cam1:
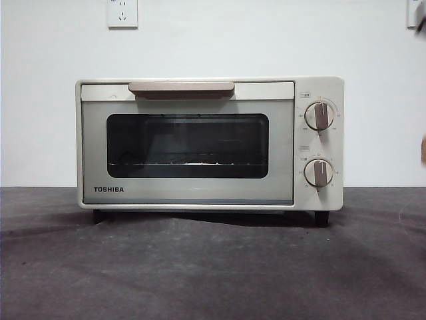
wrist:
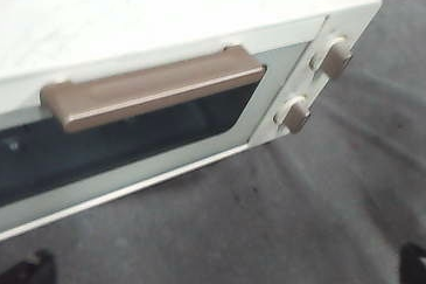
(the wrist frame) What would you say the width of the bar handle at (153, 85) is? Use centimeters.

2.6 centimetres

